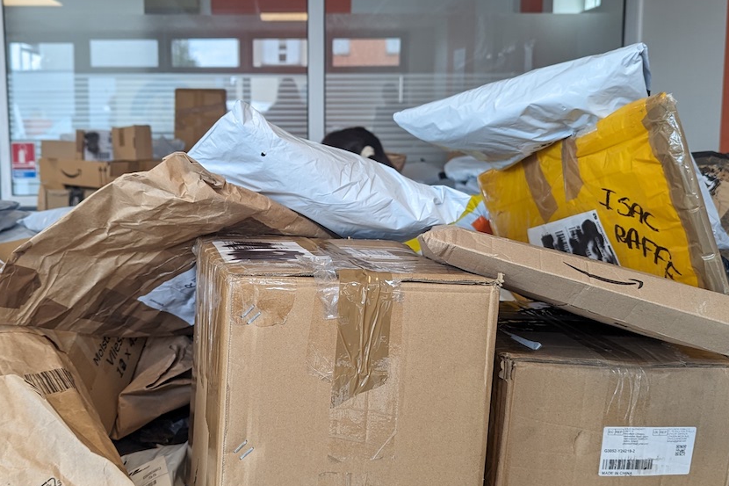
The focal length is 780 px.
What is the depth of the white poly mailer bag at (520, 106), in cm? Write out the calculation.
Edges: (396, 123), (647, 45)
Real size ≈ 40.9 cm
Size in pixels = √((647 - 396)² + (123 - 45)²) = 263 px
Distance = focal length × real size / size in pixels = 780 × 40.9 / 263 = 121.3 cm
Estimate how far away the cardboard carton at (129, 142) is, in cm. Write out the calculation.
Edges: (111, 142), (152, 142)
Real size ≈ 17.7 cm
Size in pixels = 152 - 111 = 41 px
Distance = focal length × real size / size in pixels = 780 × 17.7 / 41 = 336.7 cm
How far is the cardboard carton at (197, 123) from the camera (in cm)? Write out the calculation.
Edges: (189, 88), (189, 150)
Real size ≈ 27.7 cm
Size in pixels = 150 - 88 = 62 px
Distance = focal length × real size / size in pixels = 780 × 27.7 / 62 = 348.5 cm
